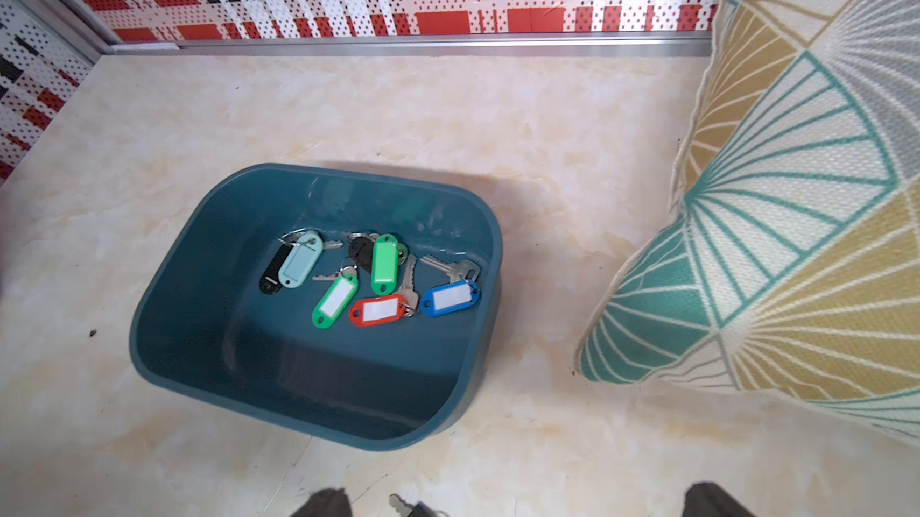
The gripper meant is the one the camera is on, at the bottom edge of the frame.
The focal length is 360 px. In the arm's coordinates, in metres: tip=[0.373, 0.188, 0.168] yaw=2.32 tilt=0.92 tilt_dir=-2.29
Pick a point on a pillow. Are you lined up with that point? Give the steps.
Pillow: at (831, 216)
Where the gripper would land if lowered straight down: (546, 504)
Offset right in the image: about 0.116 m
Offset up in the image: about 0.094 m
Image right, in the arm's axes = (cos(yaw), sin(yaw)) = (cos(2.32), sin(2.32)) = (-0.681, 0.732)
Image up, in the arm's axes = (-sin(yaw), cos(yaw)) = (-0.732, -0.681)
Move = offset right * image right + offset up * image up = 0.116 * (-0.681, 0.732) + 0.094 * (-0.732, -0.681) = (-0.148, 0.021) m
Target = tip + move = (0.373, 0.188) + (-0.148, 0.021) = (0.225, 0.209) m
Distance to move = sqrt((-0.148)^2 + 0.021^2) = 0.149 m
Lined up (within 0.02 m)? 0.149 >= 0.02, so no
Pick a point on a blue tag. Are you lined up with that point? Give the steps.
Blue tag: at (451, 297)
Where the gripper would land if lowered straight down: (546, 504)
Offset right in the image: about -0.071 m
Offset up in the image: about 0.137 m
Image right, in the arm's axes = (cos(yaw), sin(yaw)) = (cos(2.32), sin(2.32)) = (-0.681, 0.732)
Image up, in the arm's axes = (-sin(yaw), cos(yaw)) = (-0.732, -0.681)
Move = offset right * image right + offset up * image up = -0.071 * (-0.681, 0.732) + 0.137 * (-0.732, -0.681) = (-0.052, -0.145) m
Target = tip + move = (0.373, 0.188) + (-0.052, -0.145) = (0.321, 0.043) m
Distance to move = sqrt((-0.052)^2 + (-0.145)^2) = 0.154 m
Lined up (within 0.02 m)? 0.154 >= 0.02, so no
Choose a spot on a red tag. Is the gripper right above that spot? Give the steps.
Red tag: at (379, 310)
Where the gripper would land if lowered straight down: (546, 504)
Offset right in the image: about -0.131 m
Offset up in the image: about 0.130 m
Image right, in the arm's axes = (cos(yaw), sin(yaw)) = (cos(2.32), sin(2.32)) = (-0.681, 0.732)
Image up, in the arm's axes = (-sin(yaw), cos(yaw)) = (-0.732, -0.681)
Move = offset right * image right + offset up * image up = -0.131 * (-0.681, 0.732) + 0.130 * (-0.732, -0.681) = (-0.006, -0.184) m
Target = tip + move = (0.373, 0.188) + (-0.006, -0.184) = (0.367, 0.004) m
Distance to move = sqrt((-0.006)^2 + (-0.184)^2) = 0.184 m
Lined up (within 0.02 m)? 0.184 >= 0.02, so no
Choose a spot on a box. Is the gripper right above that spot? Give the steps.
Box: at (206, 337)
Where the gripper would land if lowered straight down: (546, 504)
Offset right in the image: about -0.266 m
Offset up in the image: about 0.108 m
Image right, in the arm's axes = (cos(yaw), sin(yaw)) = (cos(2.32), sin(2.32)) = (-0.681, 0.732)
Image up, in the arm's axes = (-sin(yaw), cos(yaw)) = (-0.732, -0.681)
Move = offset right * image right + offset up * image up = -0.266 * (-0.681, 0.732) + 0.108 * (-0.732, -0.681) = (0.102, -0.268) m
Target = tip + move = (0.373, 0.188) + (0.102, -0.268) = (0.475, -0.080) m
Distance to move = sqrt(0.102^2 + (-0.268)^2) = 0.287 m
Lined up (within 0.02 m)? 0.287 >= 0.02, so no
